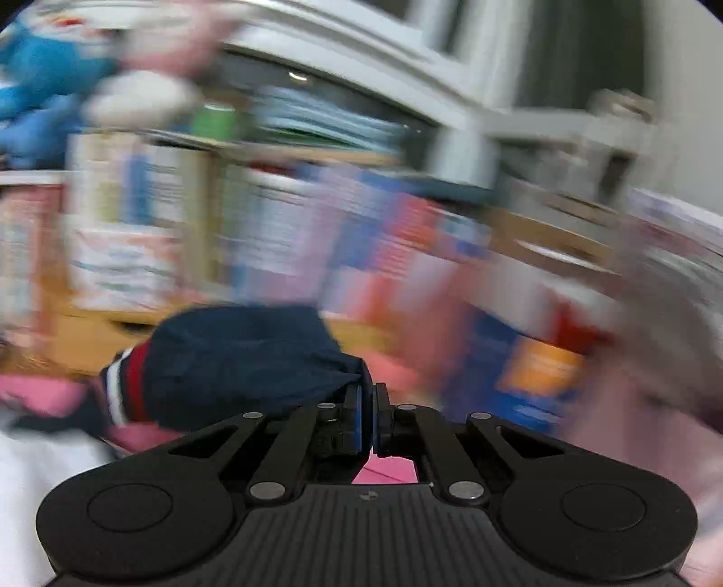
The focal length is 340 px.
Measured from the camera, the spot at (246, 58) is 0.42m away.
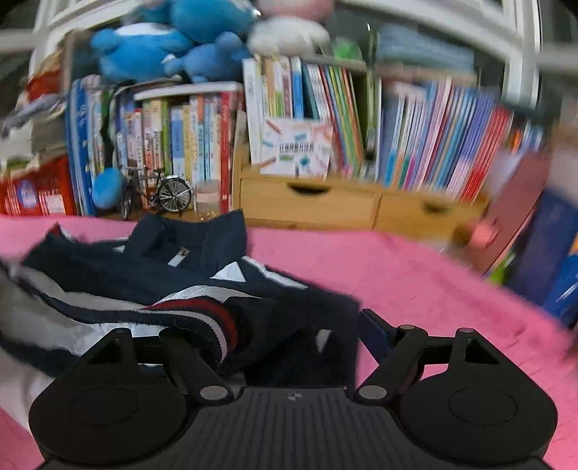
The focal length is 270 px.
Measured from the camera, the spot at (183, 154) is 0.45m away.
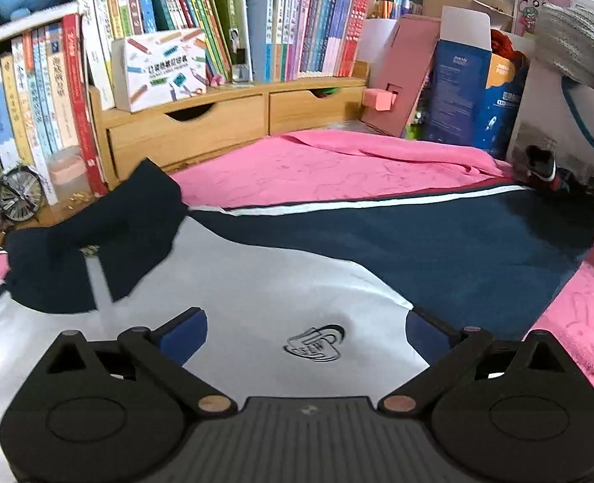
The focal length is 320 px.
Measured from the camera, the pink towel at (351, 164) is 0.42m away.
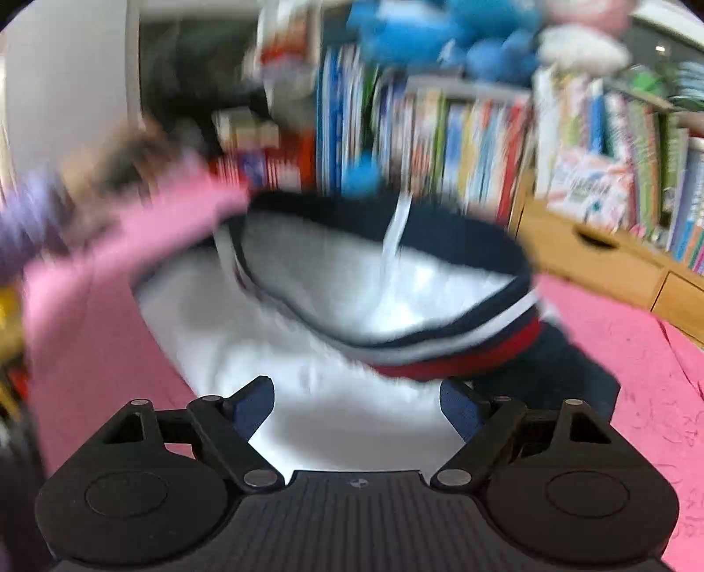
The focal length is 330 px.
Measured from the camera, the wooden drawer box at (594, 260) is 0.37m away.
